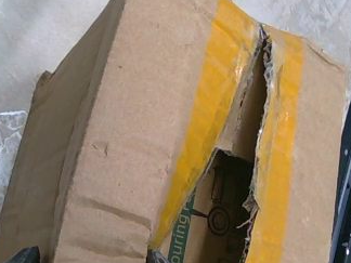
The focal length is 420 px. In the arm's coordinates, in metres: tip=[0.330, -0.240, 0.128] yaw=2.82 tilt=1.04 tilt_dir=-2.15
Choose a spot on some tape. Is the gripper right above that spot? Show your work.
Tape: at (216, 78)
Going straight down, the gripper lands at: (91, 259)
Offset right in the image ≈ 0.043 m
Offset up in the image ≈ 0.068 m
Image right, in the arm's axes = (cos(yaw), sin(yaw)) = (cos(2.82), sin(2.82)) = (-0.949, 0.316)
Image up, in the arm's axes = (-sin(yaw), cos(yaw)) = (-0.316, -0.949)
Move = offset right × image right + offset up × image up = 0.043 × (-0.949, 0.316) + 0.068 × (-0.316, -0.949) = (-0.062, -0.051) m
New position = tip + move = (0.330, -0.240) + (-0.062, -0.051) = (0.268, -0.291) m
Distance to move = √((-0.062)² + (-0.051)²) = 0.080 m
Lined up (within 0.02 m)? 0.080 ≥ 0.02, so no
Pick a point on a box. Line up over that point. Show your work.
Box: at (107, 175)
Going straight down, the gripper lands at: (91, 259)
Offset right in the image ≈ -0.004 m
Offset up in the image ≈ 0.026 m
Image right, in the arm's axes = (cos(yaw), sin(yaw)) = (cos(2.82), sin(2.82)) = (-0.949, 0.316)
Image up, in the arm's axes = (-sin(yaw), cos(yaw)) = (-0.316, -0.949)
Move = offset right × image right + offset up × image up = -0.004 × (-0.949, 0.316) + 0.026 × (-0.316, -0.949) = (-0.004, -0.026) m
New position = tip + move = (0.330, -0.240) + (-0.004, -0.026) = (0.326, -0.266) m
Distance to move = √((-0.004)² + (-0.026)²) = 0.026 m
Already lined up (within 0.02 m)? 0.026 ≥ 0.02, so no
